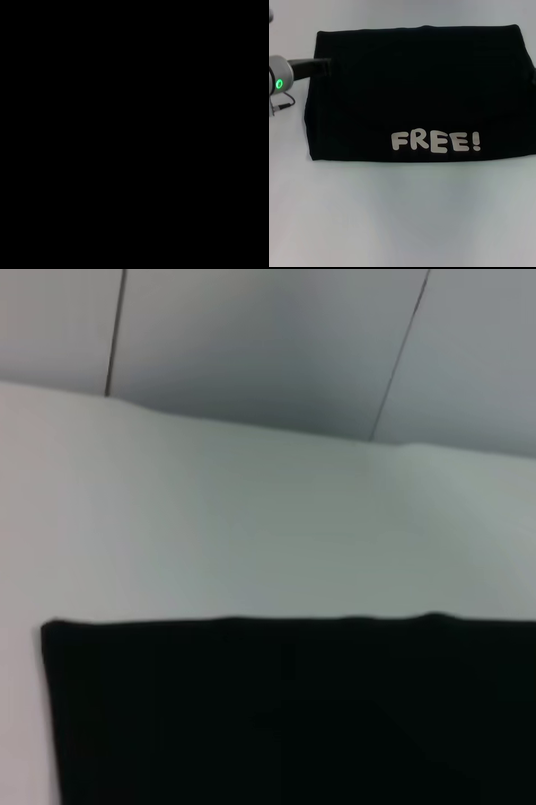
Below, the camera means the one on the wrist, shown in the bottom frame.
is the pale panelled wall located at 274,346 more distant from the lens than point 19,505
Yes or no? yes
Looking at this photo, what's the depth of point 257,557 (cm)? 51.7
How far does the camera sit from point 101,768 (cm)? 31.1
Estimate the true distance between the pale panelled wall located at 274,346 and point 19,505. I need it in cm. 36.8
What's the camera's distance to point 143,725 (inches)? 13.3
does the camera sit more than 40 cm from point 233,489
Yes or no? yes
